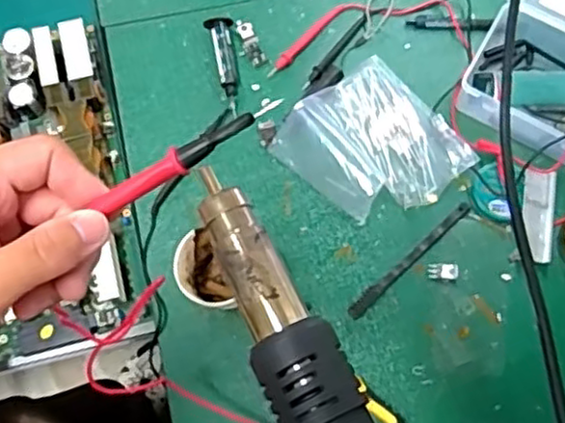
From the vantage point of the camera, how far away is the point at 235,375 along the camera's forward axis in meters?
0.670

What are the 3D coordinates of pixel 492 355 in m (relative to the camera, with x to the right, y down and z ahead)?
(0.206, 0.142, 0.665)

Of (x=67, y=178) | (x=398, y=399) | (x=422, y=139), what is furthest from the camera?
(x=422, y=139)

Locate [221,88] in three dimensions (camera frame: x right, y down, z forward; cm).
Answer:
(-6.5, -13.3, 75.1)

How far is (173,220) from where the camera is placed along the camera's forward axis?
723 millimetres

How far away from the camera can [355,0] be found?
0.787m

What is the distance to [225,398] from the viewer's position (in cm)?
66.2

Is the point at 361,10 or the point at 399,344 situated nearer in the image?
the point at 399,344

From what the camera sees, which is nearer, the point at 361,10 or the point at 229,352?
the point at 229,352

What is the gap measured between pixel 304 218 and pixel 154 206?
0.507 ft

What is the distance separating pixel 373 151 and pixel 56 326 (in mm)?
362

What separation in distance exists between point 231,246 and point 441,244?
1.467 feet

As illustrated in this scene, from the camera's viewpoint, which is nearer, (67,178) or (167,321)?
(67,178)

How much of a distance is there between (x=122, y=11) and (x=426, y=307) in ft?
1.544

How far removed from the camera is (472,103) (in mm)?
723

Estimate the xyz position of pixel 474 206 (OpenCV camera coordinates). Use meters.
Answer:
(0.201, -0.005, 0.705)

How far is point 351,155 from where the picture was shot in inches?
27.47

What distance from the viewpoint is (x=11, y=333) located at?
0.681 metres

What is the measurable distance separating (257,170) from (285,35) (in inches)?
6.47

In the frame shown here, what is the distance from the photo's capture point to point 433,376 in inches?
26.05

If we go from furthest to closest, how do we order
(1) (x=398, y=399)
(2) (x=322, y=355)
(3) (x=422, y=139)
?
(3) (x=422, y=139) → (1) (x=398, y=399) → (2) (x=322, y=355)

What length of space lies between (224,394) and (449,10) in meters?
0.485

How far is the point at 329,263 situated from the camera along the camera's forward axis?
698 mm
